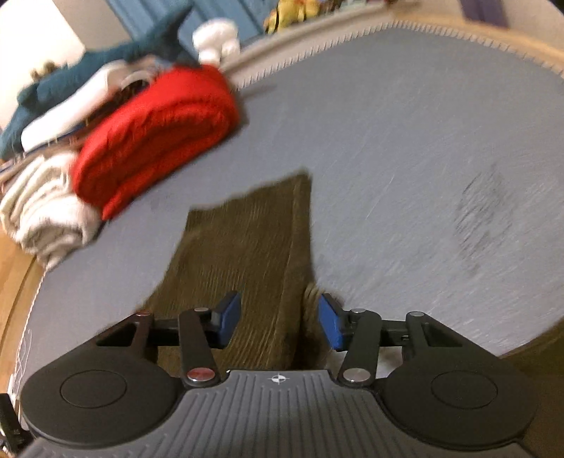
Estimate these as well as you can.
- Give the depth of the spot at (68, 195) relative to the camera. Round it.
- 75 centimetres
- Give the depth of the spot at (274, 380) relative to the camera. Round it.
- 6 centimetres
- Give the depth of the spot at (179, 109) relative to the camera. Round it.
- 60 centimetres
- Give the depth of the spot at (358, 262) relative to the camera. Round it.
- 29 centimetres
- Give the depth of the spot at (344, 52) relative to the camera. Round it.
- 81 centimetres
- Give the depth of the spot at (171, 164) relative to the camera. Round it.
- 71 centimetres
